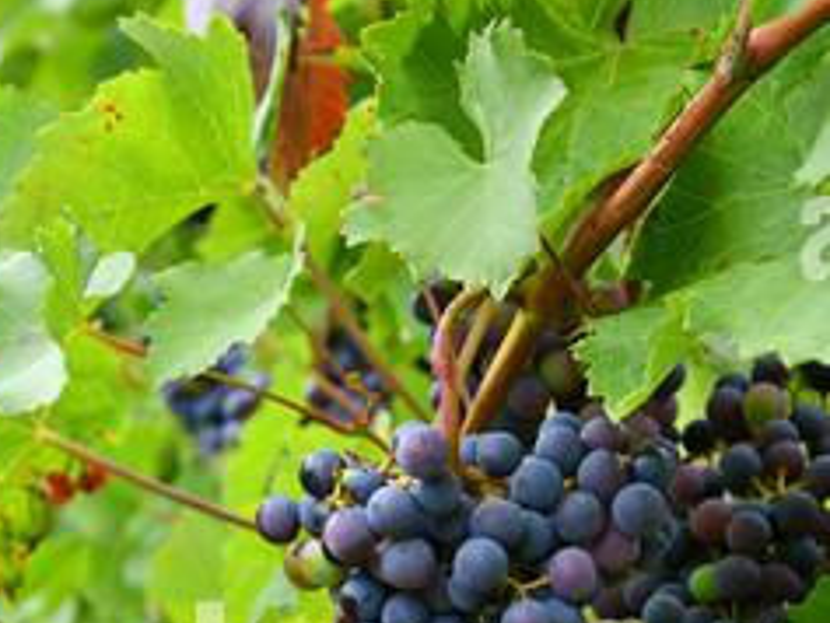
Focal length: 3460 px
Prompt: How wide do my fingers need to spread to hold the grapevine stem near (253, 390)? Reply in plain English.
Response: Measured across, the grapevine stem near (253, 390) comes to 3 millimetres.

Prompt: Measure how far the grapevine stem near (253, 390) and the grape bunch near (215, 404) are from each other. Reply in plain English.
Response: The real-world distance between the grapevine stem near (253, 390) and the grape bunch near (215, 404) is approximately 490 millimetres.

